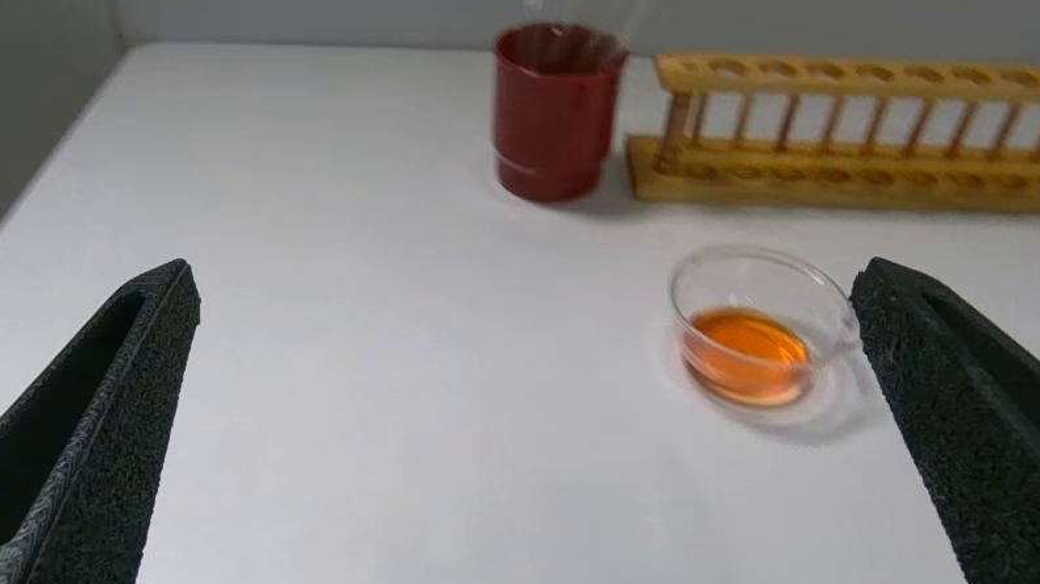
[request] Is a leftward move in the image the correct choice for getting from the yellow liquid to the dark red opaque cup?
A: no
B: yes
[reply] B
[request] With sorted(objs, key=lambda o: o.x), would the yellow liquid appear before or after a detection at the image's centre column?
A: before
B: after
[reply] B
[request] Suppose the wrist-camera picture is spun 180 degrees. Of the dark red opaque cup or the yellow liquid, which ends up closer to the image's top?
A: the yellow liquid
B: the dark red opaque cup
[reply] A
